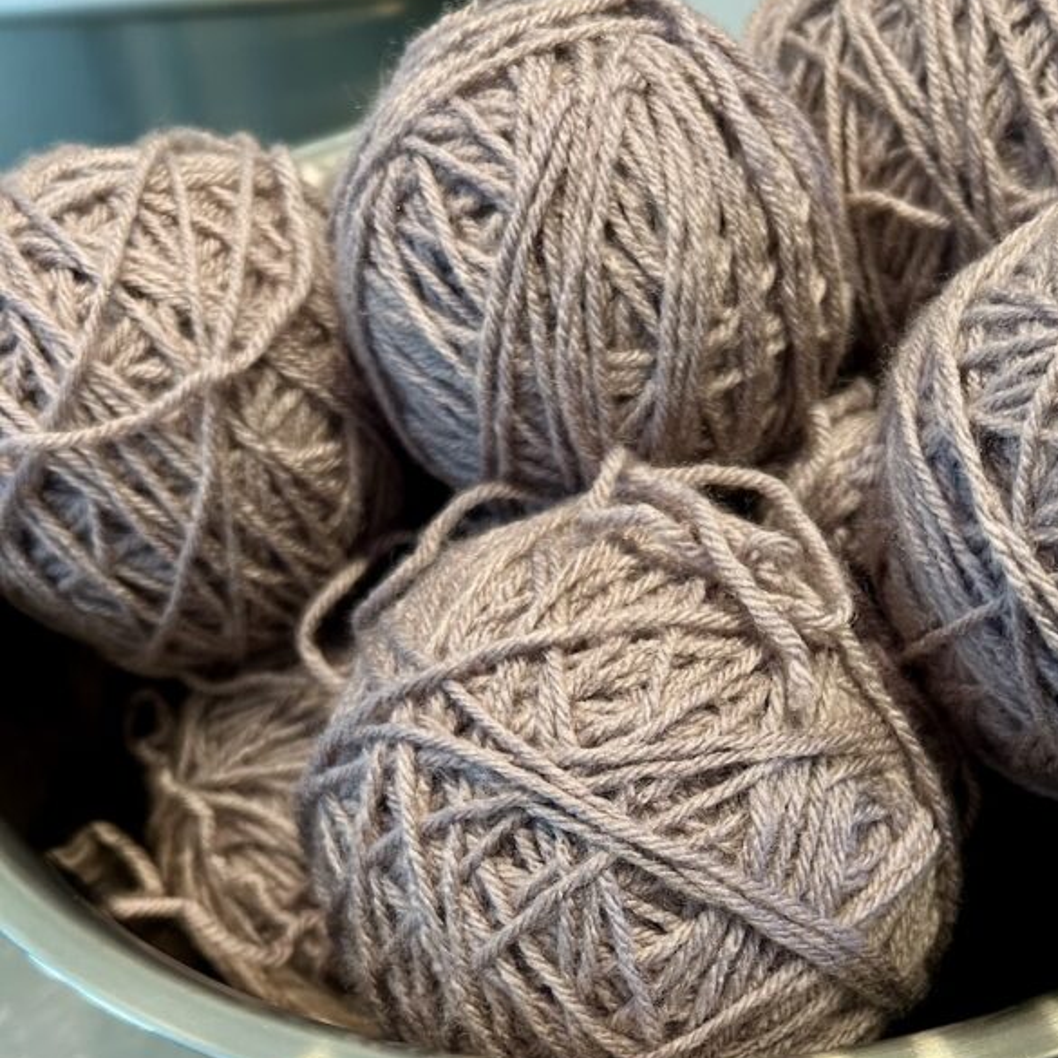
distance camera to the lavender gray yarn @ (630, 793) (m) ... 0.336
d(the lavender gray yarn @ (630, 793), the surface at (899, 185)) (m) ... 0.139
the surface at (954, 344) observed depth (m) ... 0.351
spatial distance the surface at (954, 344) to the surface at (662, 780) (m) ... 0.092
